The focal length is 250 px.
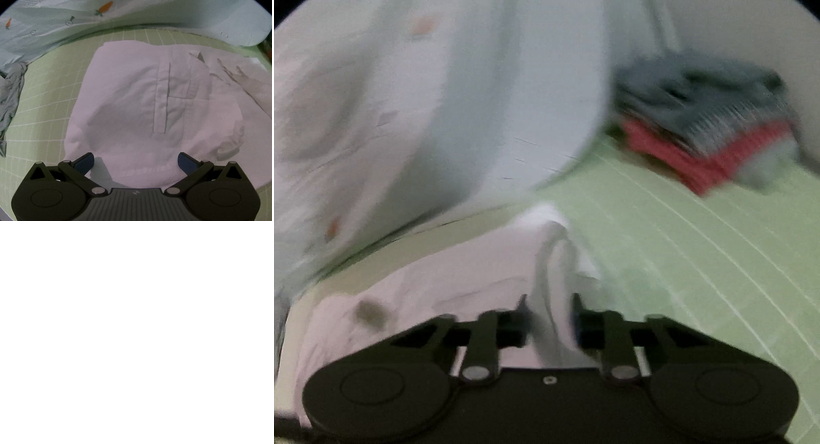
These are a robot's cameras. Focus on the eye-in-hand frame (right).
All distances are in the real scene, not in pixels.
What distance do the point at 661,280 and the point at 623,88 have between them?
1.087ft

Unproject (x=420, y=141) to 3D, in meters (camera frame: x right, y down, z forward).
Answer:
(-0.248, -0.177, 0.407)

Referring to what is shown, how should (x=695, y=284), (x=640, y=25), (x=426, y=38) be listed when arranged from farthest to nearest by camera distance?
(x=640, y=25) → (x=426, y=38) → (x=695, y=284)

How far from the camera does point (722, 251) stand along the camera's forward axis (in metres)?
0.226

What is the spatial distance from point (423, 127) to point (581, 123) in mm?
290

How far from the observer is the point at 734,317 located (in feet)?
0.564

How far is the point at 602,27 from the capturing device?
356 millimetres

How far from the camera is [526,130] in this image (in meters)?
0.429

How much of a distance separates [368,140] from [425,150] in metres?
0.138

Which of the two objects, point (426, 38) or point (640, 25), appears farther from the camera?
point (640, 25)

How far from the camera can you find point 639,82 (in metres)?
0.327

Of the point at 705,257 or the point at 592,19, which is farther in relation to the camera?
the point at 592,19

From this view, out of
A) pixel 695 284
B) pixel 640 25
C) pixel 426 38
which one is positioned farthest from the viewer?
pixel 640 25

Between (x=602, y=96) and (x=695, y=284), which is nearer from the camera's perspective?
(x=695, y=284)

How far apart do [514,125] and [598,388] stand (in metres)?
0.445

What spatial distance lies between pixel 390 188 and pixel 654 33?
27.55 inches

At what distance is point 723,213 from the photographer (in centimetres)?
26.3

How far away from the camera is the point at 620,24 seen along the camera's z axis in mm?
372

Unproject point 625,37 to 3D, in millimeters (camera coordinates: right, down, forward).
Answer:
(152, -412, 391)

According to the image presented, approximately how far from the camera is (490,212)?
44.0 cm

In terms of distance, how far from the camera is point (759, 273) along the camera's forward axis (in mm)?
189

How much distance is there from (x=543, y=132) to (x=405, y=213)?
345 millimetres

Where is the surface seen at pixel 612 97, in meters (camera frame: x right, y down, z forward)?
(0.114, -0.261, 0.419)
